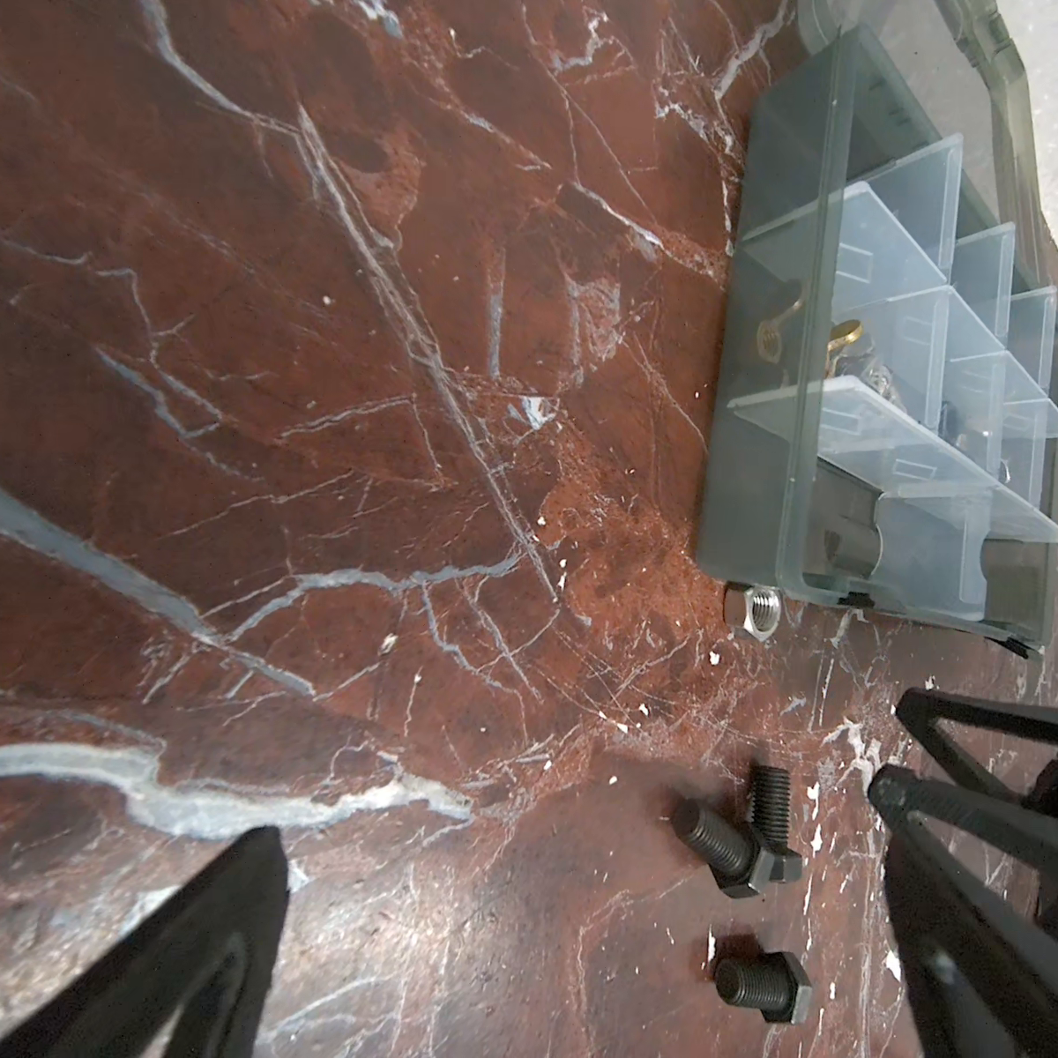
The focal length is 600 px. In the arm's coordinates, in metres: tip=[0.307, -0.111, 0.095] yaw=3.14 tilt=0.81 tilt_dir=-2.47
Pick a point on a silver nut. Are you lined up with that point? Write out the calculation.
Silver nut: at (749, 604)
Spot straight below the gripper: (380, 730)
Gap right in the picture ≈ 0.148 m
Gap up in the picture ≈ 0.021 m
Picture right, in the arm's axes = (cos(yaw), sin(yaw)) = (cos(3.14), sin(3.14)) = (-1.000, 0.002)
Picture up, in the arm's axes = (-sin(yaw), cos(yaw)) = (-0.002, -1.000)
Move = gap right · picture right + gap up · picture up = 0.148 · (-1.000, 0.002) + 0.021 · (-0.002, -1.000) = (-0.148, -0.021) m
Target = tip + move = (0.307, -0.111) + (-0.148, -0.021) = (0.159, -0.132) m
Length of the move = √((-0.148)² + (-0.021)²) = 0.149 m
Lined up (within 0.02 m)? 0.149 ≥ 0.02, so no
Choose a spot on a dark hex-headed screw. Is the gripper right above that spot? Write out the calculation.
Dark hex-headed screw: at (767, 982)
Spot straight below the gripper: (380, 730)
Gap right in the picture ≈ 0.156 m
Gap up in the picture ≈ -0.127 m
Picture right, in the arm's axes = (cos(yaw), sin(yaw)) = (cos(3.14), sin(3.14)) = (-1.000, 0.002)
Picture up, in the arm's axes = (-sin(yaw), cos(yaw)) = (-0.002, -1.000)
Move = gap right · picture right + gap up · picture up = 0.156 · (-1.000, 0.002) + (-0.127) · (-0.002, -1.000) = (-0.156, 0.127) m
Target = tip + move = (0.307, -0.111) + (-0.156, 0.127) = (0.151, 0.016) m
Length of the move = √((-0.156)² + 0.127²) = 0.201 m
Lined up (within 0.02 m)? 0.201 ≥ 0.02, so no
